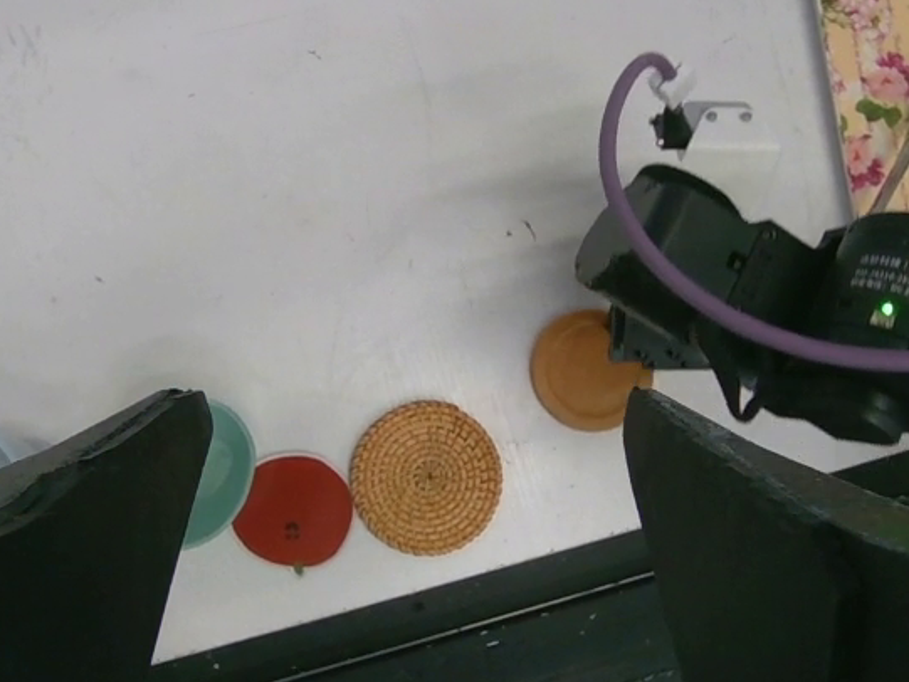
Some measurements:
[request] What direction, left or right, puts the gripper in line with the red coaster at column 296, row 514?
[reply] Left.
[request] How far left or right should I steer the arm to line up with the tan coaster at column 425, row 467 (millimeters)?
[reply] 7 mm right.
[request] After a 300 mm push forward along its pointing axis, is the end effector still shy of the tan coaster at column 425, row 467?
[reply] Nope.
